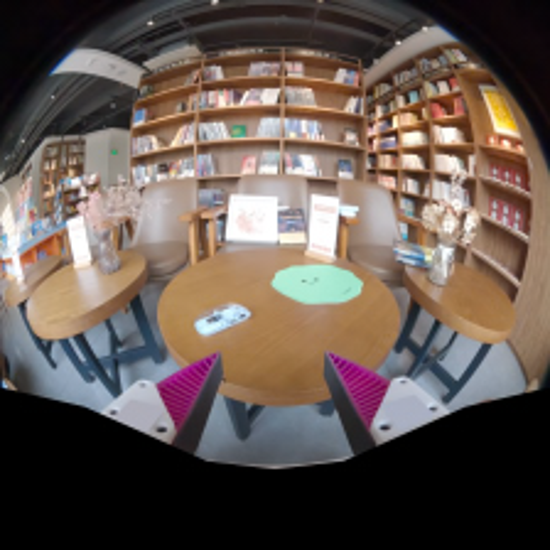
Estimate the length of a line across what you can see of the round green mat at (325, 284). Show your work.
Actual size ≈ 24.5 cm
Opposite edges: (273, 284), (362, 284)
Size in pixels = 362 - 273 = 89 px
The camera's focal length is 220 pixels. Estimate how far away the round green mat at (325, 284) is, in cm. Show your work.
Depth = focal length × actual size / size in pixels = 220 × 24.5 / 89 = 60.6 cm
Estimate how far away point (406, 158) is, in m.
2.398
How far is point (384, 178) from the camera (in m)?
3.264
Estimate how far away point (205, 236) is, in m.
1.459
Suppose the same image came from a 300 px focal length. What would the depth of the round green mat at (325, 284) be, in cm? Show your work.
Depth = focal length × actual size / size in pixels = 300 × 24.5 / 89 = 82.6 cm
